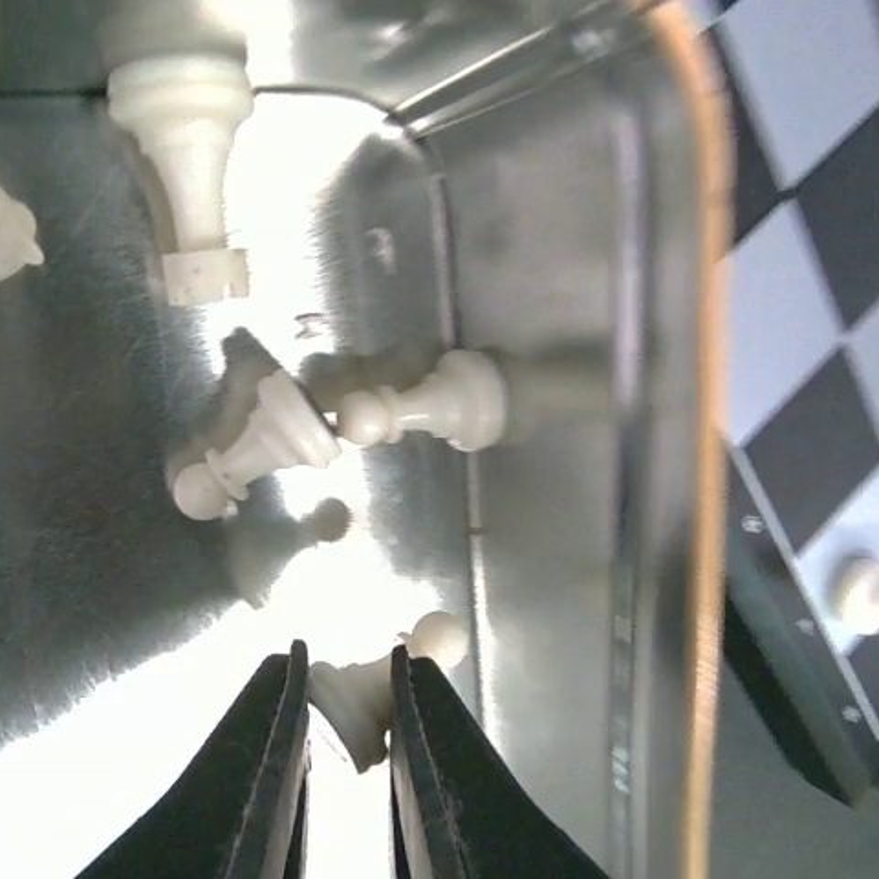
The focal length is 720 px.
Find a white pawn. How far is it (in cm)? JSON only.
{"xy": [460, 401], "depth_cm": 10.6}
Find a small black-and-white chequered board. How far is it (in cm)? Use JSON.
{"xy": [826, 74], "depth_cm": 12.2}
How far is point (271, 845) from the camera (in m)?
0.05
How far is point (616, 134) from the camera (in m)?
0.07
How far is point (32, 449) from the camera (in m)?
0.10
